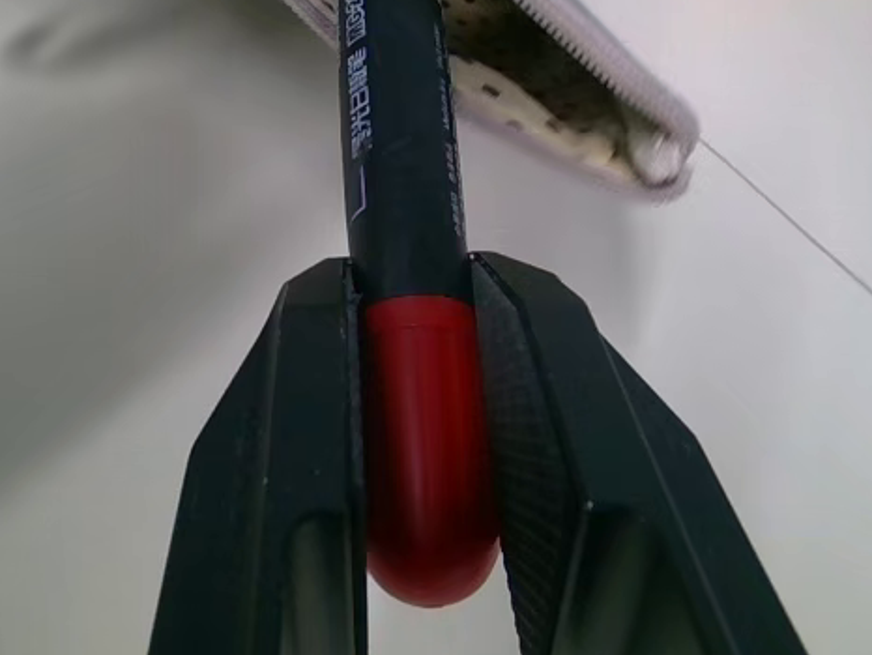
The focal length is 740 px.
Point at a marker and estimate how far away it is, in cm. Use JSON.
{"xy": [433, 521], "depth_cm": 7.6}
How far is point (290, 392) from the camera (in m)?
0.067
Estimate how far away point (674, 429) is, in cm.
6.5
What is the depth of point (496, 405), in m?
0.079
